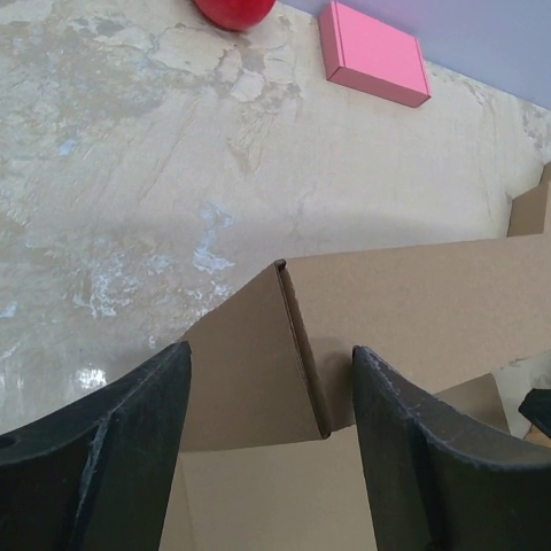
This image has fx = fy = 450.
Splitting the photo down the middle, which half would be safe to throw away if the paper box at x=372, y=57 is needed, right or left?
left

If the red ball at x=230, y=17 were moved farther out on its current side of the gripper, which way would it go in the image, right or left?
left

